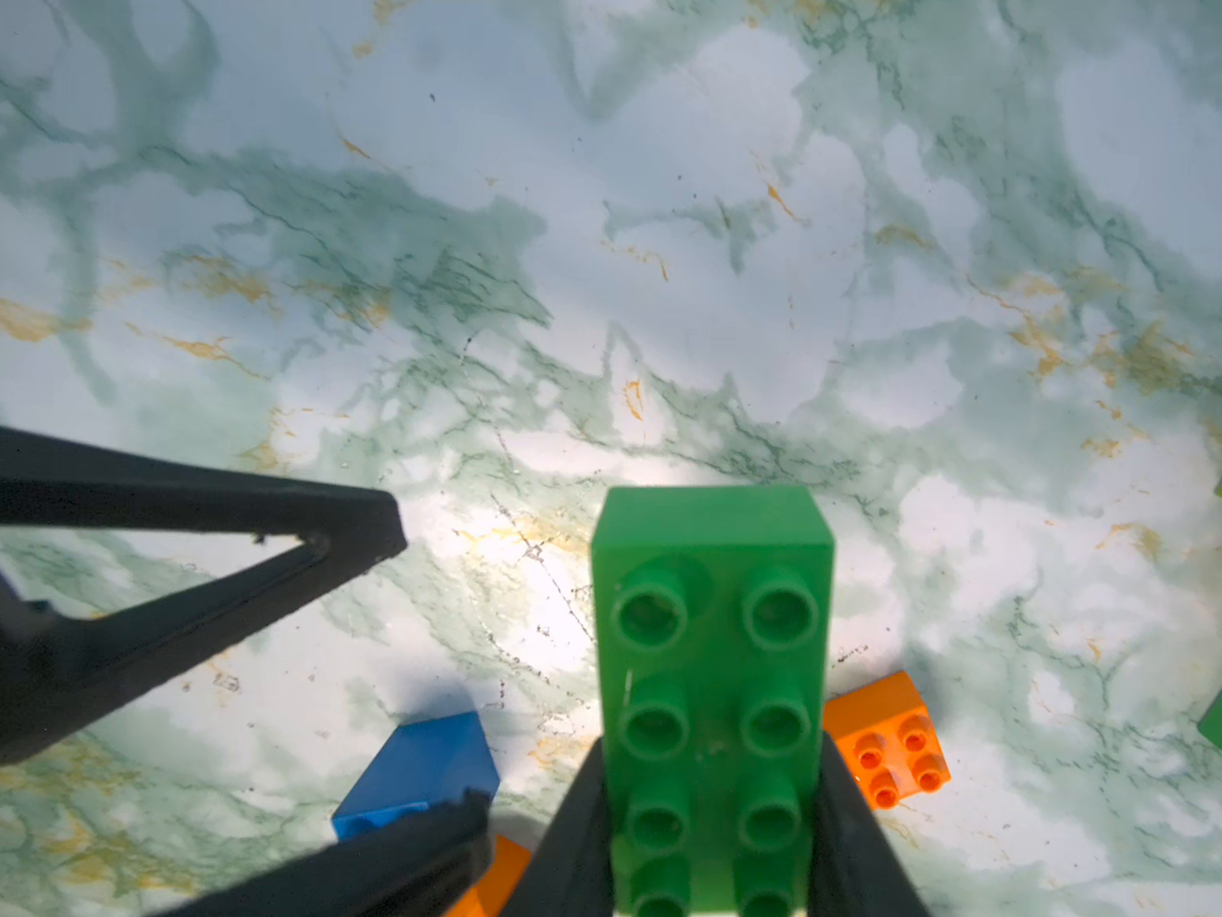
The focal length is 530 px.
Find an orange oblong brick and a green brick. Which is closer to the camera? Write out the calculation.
Orange oblong brick: pixel (878, 725), depth ~ 18.1 cm
Green brick: pixel (710, 561), depth ~ 6.8 cm
Comparison: 6.8 < 18.1
Answer: green brick
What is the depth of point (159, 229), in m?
0.16
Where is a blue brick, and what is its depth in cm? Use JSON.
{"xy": [431, 761], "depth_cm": 18.0}
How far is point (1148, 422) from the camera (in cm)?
17.8
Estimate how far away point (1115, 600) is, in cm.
19.3
